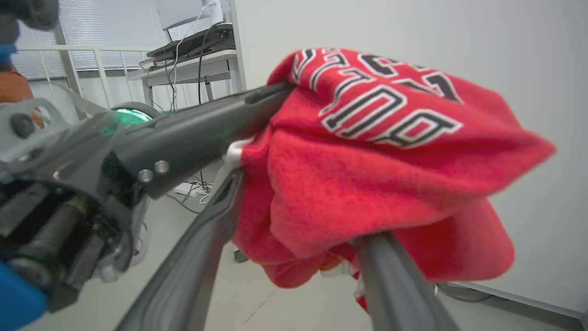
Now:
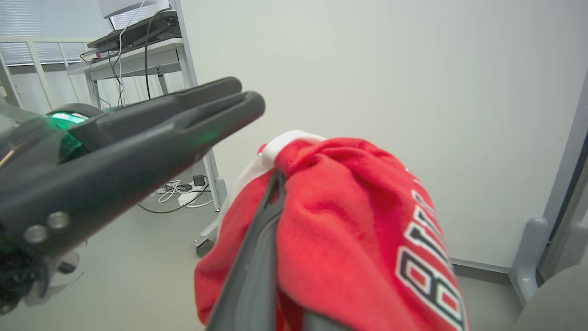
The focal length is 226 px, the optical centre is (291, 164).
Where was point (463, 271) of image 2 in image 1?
[517, 308]
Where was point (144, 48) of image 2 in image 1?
[199, 59]
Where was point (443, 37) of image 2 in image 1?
[515, 52]
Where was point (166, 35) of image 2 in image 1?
[218, 47]
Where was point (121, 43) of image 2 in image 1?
[177, 53]
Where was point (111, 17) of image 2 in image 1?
[169, 29]
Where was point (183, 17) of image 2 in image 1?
[238, 30]
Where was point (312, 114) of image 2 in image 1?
hidden
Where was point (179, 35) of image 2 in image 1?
[232, 46]
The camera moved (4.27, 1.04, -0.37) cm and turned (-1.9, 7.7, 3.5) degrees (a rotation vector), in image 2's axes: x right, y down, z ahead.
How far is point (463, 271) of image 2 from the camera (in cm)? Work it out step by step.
Match in image 1: (517, 308)
Lens distortion: too large to triangulate
Depth ≈ 66.1 cm
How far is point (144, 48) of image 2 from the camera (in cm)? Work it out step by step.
Match in image 1: (199, 59)
Lens distortion: small
Corrected for the turn = (199, 59) rotated by (1.9, -7.7, -3.5) degrees = (152, 49)
Disparity in x = 152 - 144 = 8 px, too small to triangulate
Depth ≈ 90.0 cm
